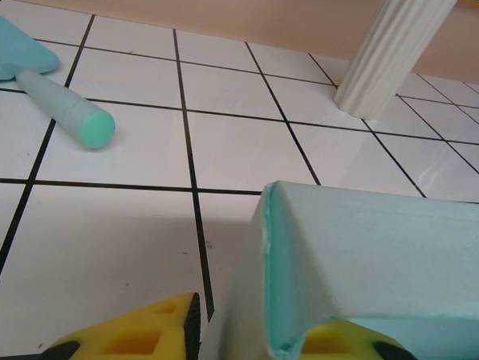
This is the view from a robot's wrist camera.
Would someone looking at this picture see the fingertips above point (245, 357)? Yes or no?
Yes.

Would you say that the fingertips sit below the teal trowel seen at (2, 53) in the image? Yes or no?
Yes.

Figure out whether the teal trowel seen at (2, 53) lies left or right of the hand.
Left, judging by the image.

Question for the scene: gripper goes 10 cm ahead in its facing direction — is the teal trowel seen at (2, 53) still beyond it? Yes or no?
yes

